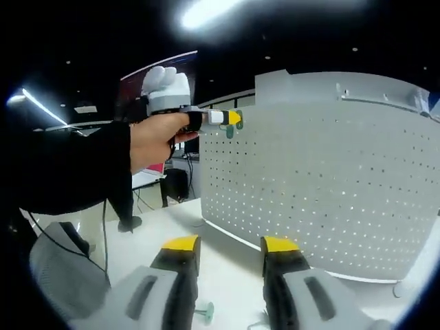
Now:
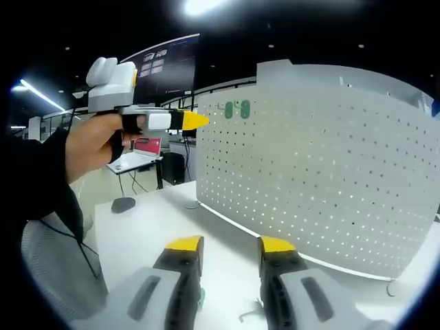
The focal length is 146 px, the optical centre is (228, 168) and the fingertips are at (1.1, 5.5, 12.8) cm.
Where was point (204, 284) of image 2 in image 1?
[211, 298]
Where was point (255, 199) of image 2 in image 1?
[259, 215]
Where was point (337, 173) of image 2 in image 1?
[336, 187]
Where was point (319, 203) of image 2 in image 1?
[320, 217]
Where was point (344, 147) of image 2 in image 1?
[343, 161]
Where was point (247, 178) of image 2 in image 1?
[250, 196]
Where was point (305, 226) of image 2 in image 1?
[308, 239]
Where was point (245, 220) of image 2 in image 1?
[250, 236]
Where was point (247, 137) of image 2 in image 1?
[248, 155]
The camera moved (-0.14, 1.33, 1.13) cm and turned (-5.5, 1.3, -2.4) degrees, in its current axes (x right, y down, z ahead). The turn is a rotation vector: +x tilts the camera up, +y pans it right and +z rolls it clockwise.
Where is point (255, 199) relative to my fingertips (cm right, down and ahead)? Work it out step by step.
Match in image 1: (259, 215)
Lens distortion: small
With the camera's turn undone = (259, 215) rotated by (5.5, -1.3, 2.4) degrees = (253, 201)
Shift in x = 253 - 255 = -2 px, too small to triangulate
Estimated depth ≈ 34.0 cm
Right of the camera = (x - centre x) * depth / focal length = (255 - 228) * 34.0 / 146 = 6.3 cm
Down from the camera = (y - centre y) * depth / focal length = (199 - 168) * 34.0 / 146 = 7.2 cm
From the fingertips = (right, down, depth) - fingertips = (6.3, 7.2, 34.0) - (1.1, 5.5, 12.8) = (5.2, 1.7, 21.2) cm
If I closed now, would that point be between the fingertips? no
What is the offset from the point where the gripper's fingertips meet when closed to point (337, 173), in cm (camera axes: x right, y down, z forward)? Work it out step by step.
Match in image 1: (336, 187)
Lens distortion: too large to triangulate
Estimated depth ≈ 20.6 cm
Right of the camera ≈ 19.2 cm
Down from the camera ≈ 0.9 cm
From the fingertips = (right, down, depth) - fingertips = (19.2, 0.9, 20.6) - (1.1, 5.5, 12.8) = (18.1, -4.6, 7.8) cm
If I closed now, would that point be between the fingertips? no
